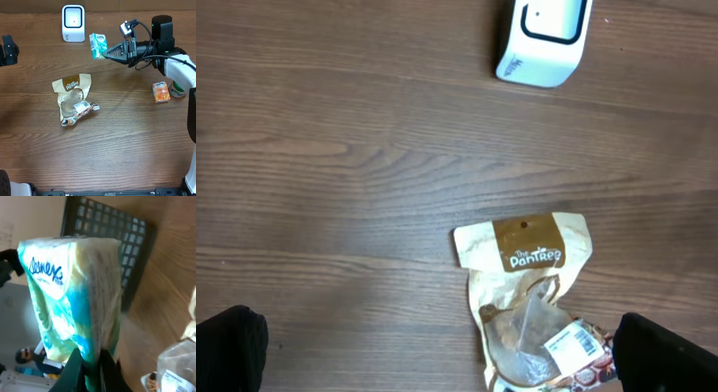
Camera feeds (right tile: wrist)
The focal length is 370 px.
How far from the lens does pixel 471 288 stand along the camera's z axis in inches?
16.49

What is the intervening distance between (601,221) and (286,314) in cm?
38.5

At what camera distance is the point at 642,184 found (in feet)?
1.629

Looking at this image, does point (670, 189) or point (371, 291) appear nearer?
point (371, 291)

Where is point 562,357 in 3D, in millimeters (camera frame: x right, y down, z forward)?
(105, 160, 368)

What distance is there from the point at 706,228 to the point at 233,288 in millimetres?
584

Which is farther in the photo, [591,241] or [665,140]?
[665,140]

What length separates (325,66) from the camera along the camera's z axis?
1.379ft

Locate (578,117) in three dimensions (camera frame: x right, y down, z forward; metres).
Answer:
(0.156, -0.102, 0.488)

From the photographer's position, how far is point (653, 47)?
535 millimetres

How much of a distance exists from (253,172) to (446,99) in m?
0.235

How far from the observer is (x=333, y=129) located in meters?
0.412

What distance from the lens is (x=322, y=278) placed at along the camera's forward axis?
386mm

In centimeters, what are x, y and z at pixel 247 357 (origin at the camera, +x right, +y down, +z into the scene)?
(-5.2, 4.0, 8.8)

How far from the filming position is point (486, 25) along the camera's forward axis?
1.564 ft

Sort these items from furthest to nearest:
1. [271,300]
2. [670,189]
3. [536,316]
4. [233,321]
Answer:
[670,189] > [536,316] > [271,300] > [233,321]

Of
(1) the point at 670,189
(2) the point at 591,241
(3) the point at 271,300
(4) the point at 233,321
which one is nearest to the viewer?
(4) the point at 233,321

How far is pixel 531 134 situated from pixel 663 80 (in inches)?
8.71

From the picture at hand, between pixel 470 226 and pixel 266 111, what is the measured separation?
0.263 metres

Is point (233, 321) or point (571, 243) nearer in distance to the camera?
point (233, 321)

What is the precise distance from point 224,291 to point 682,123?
0.607 metres

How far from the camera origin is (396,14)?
0.451 m

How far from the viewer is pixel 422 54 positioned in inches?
17.75
